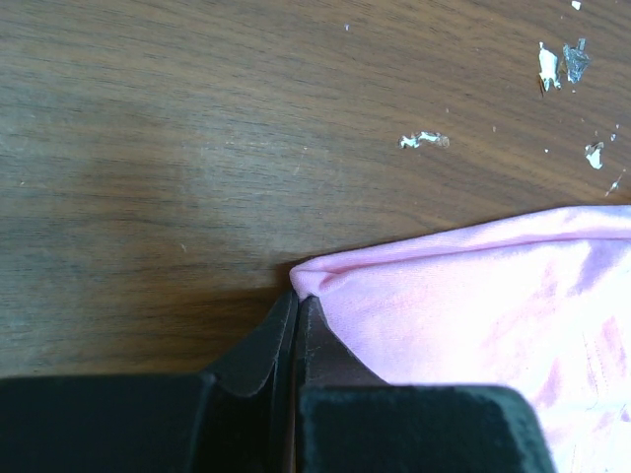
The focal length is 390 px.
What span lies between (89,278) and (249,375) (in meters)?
0.077

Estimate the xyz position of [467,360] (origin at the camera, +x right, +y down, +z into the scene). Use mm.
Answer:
(73, 61, 192)

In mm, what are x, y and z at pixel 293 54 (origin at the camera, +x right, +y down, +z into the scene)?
(-10, -66, 137)

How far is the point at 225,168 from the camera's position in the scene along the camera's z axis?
133mm

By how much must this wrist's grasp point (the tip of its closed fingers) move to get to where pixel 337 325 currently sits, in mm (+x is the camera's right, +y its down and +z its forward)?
(15, 11, 9)

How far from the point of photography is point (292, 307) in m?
0.126

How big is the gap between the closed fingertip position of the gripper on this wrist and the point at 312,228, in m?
0.029

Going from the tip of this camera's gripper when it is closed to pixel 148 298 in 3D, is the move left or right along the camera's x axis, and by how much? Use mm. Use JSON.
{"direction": "left", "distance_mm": 51}

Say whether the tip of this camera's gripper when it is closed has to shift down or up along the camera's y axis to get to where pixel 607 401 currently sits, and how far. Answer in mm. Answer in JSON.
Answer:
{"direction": "down", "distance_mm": 79}

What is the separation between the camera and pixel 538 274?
0.204 metres

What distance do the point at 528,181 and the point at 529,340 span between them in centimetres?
8.6

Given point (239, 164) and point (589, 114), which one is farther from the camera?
point (589, 114)

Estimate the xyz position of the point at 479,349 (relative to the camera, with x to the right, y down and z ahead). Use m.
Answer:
(0.080, 0.056, 0.194)

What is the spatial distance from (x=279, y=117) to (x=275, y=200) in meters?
0.030

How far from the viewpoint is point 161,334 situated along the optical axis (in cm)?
13.3

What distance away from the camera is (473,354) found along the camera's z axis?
0.193m

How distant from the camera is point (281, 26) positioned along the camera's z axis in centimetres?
13.3

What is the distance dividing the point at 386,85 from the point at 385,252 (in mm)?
69

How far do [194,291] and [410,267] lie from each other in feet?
0.300

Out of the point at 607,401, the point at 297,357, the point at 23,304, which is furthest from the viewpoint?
the point at 607,401

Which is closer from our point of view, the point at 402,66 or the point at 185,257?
the point at 185,257

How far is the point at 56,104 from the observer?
110mm

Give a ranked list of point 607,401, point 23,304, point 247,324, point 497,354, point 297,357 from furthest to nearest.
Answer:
point 607,401, point 497,354, point 247,324, point 23,304, point 297,357

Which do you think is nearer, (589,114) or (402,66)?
(402,66)

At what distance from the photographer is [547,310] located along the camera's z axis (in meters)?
0.210

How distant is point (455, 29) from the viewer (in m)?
0.165

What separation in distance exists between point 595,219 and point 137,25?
0.802ft
